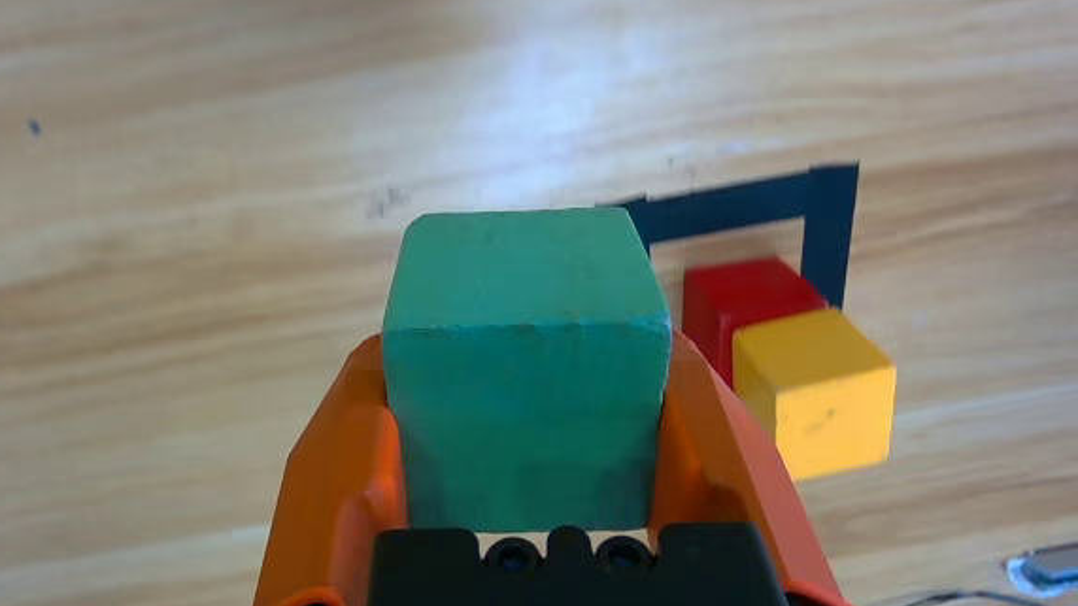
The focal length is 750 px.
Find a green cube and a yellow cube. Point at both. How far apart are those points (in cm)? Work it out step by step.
Green cube: pixel (525, 329), depth ≈ 10.2 cm
Yellow cube: pixel (810, 376), depth ≈ 23.5 cm
Offset in the image plane ≈ 10.2 cm
Depth offset = 23.5 - 10.2 = 13.3 cm
Total distance = √(offset in the image plane² + depth offset²) = √(10.2² + 13.3²) = 16.8 cm
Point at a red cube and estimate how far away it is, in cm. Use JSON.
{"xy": [727, 299], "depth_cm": 27.6}
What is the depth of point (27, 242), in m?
0.27
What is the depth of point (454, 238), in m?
0.12
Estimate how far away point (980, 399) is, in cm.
34.4
